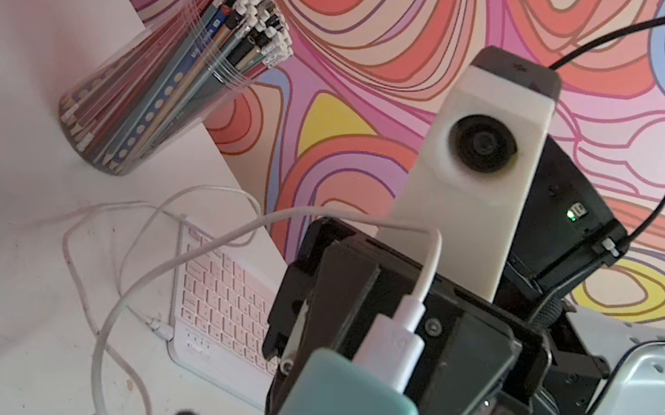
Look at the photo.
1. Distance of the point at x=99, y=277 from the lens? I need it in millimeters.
375 millimeters
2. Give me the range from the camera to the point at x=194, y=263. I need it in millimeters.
476 millimeters
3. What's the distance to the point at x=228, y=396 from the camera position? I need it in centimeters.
44.3 centimeters
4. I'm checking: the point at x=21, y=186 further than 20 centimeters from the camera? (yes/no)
Yes
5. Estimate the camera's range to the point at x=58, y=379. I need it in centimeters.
31.2 centimeters
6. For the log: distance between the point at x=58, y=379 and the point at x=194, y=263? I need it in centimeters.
17.4 centimeters
